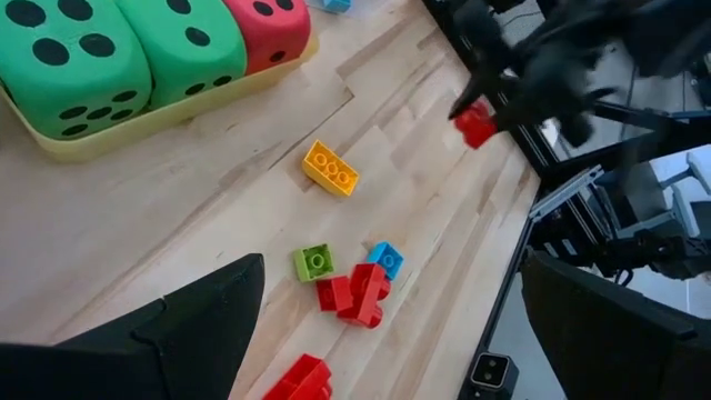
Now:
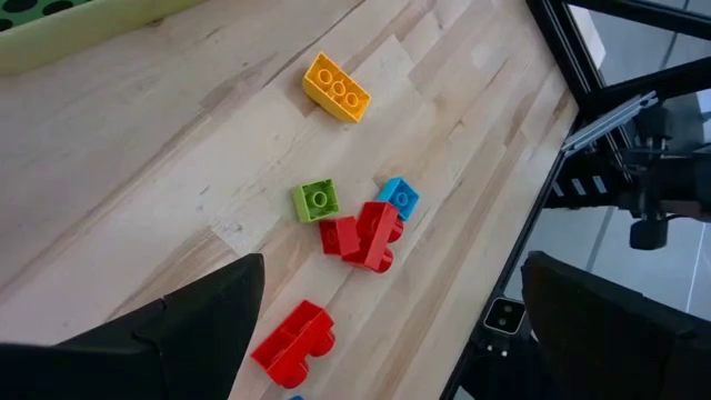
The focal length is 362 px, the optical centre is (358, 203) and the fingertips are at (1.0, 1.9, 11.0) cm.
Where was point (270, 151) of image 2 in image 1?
[275, 221]
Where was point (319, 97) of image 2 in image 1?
[316, 175]
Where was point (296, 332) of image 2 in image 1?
[297, 382]
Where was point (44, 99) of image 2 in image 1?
[98, 182]
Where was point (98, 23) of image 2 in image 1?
[149, 125]
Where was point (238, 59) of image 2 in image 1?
[250, 147]
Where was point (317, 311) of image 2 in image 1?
[316, 363]
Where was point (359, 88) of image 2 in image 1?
[349, 168]
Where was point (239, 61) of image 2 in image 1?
[251, 149]
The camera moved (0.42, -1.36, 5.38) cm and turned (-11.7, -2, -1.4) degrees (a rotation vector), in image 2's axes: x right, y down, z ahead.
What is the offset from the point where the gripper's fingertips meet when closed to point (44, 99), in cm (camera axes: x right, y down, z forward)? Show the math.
In image 1: (98, 182)
Lens distortion: small
With the camera's turn undone = (98, 182) rotated by (11.7, 2, 1.4) degrees = (110, 101)
Shift in x = 110 - 44 = 66 px
Pixels from centre = 110 - 358 = -248 px
Depth = (focal length * move right - pixels from centre * move ahead) / shift = (362 * 0.42 - (-248) * 5.38) / 66 = (152.04 - (-1334.24)) / 66 = 1486.28 / 66 = 22.5 cm
Right of the camera ~ -19.8 cm
Down from the camera ~ -6.5 cm
Offset = (right, down, depth) - fingertips = (-19.8, -6.5, 22.5) - (1.0, 1.9, 11.0) = (-20.8, -8.4, 11.5) cm
Between the fingers? no
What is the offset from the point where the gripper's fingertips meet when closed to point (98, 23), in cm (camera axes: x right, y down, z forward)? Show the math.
In image 1: (149, 125)
Lens distortion: small
With the camera's turn undone = (149, 125) rotated by (11.7, 2, 1.4) degrees = (155, 40)
Shift in x = 155 - 98 = 57 px
Pixels from centre = 155 - 358 = -203 px
Depth = (focal length * move right - pixels from centre * move ahead) / shift = (362 * 0.42 - (-203) * 5.38) / 57 = (152.04 - (-1092.14)) / 57 = 1244.18 / 57 = 21.8 cm
Right of the camera ~ -15.9 cm
Down from the camera ~ -11.0 cm
Offset = (right, down, depth) - fingertips = (-15.9, -11.0, 21.8) - (1.0, 1.9, 11.0) = (-16.9, -12.9, 10.8) cm
Between the fingers? no
